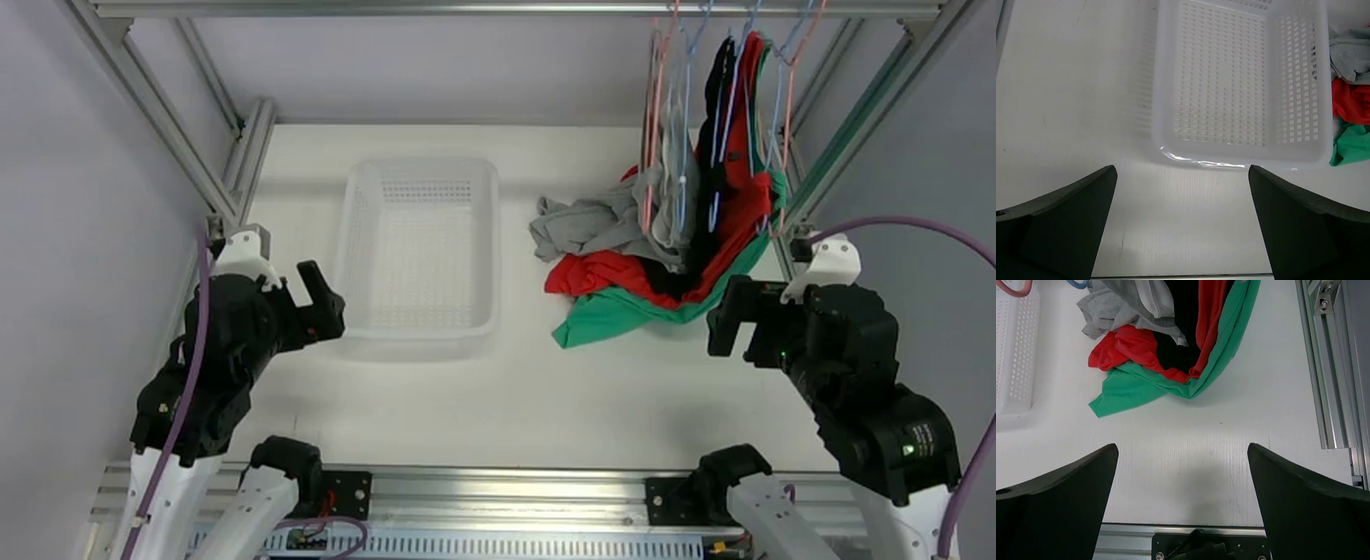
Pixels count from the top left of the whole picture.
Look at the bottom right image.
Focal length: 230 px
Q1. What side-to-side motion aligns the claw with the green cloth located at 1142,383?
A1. 7.3 cm left to line up with the green cloth located at 1142,383.

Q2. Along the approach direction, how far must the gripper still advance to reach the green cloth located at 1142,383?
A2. Looks like 23.4 cm.

